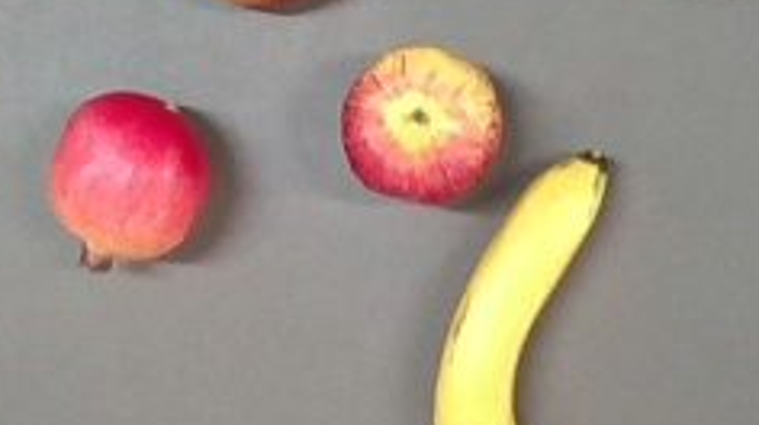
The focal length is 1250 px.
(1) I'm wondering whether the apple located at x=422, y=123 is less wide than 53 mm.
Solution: Nope
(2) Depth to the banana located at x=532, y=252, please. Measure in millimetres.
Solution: 581 mm
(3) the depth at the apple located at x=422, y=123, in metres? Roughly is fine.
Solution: 0.55 m
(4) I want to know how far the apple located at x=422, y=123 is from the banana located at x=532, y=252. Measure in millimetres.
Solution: 80 mm
